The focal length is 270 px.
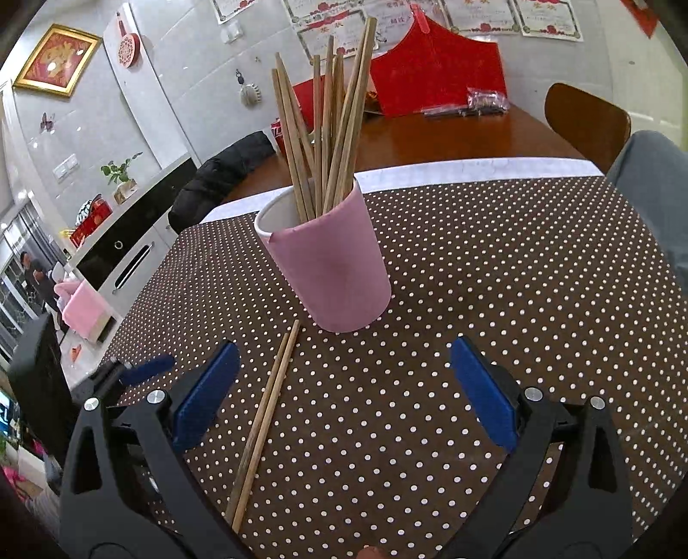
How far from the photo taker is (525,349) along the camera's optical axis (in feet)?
0.51

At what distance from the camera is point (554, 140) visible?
1.149 feet

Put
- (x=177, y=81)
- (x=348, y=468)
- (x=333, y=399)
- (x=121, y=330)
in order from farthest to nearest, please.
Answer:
(x=177, y=81)
(x=121, y=330)
(x=333, y=399)
(x=348, y=468)

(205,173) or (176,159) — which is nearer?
(205,173)

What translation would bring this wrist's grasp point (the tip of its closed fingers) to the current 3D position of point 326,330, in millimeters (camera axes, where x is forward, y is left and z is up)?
(106, 18, -22)

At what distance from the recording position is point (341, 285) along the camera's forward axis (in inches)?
7.67

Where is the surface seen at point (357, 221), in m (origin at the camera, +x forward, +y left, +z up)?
(0.177, -0.008, 0.030)

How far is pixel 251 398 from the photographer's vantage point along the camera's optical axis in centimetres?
20.6

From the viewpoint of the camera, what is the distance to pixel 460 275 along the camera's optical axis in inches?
8.89

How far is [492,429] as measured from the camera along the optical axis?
0.218 ft

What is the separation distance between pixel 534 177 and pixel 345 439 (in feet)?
1.26

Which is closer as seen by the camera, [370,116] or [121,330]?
[121,330]

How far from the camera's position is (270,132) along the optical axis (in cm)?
106.8

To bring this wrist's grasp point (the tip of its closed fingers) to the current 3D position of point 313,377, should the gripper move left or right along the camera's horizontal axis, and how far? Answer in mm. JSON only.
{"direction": "left", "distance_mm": 28}

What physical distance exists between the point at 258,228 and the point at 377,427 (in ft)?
0.53

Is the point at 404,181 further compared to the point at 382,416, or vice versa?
the point at 404,181

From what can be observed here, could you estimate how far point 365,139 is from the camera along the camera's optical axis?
0.62 meters

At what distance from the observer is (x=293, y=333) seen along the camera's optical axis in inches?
9.38

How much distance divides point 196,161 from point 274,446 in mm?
1524

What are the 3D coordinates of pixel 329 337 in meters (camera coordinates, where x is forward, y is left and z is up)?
(0.229, 0.014, -0.064)

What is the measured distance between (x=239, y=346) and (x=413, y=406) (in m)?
0.18

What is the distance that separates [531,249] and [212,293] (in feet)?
1.29

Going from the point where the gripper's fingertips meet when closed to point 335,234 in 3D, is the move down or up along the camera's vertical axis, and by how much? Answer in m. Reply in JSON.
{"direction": "up", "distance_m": 0.057}

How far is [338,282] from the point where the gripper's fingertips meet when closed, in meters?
0.07

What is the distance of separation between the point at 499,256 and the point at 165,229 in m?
1.38

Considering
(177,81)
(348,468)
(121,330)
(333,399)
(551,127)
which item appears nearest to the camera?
(348,468)

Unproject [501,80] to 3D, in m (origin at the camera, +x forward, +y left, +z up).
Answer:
(0.534, -0.460, 0.545)
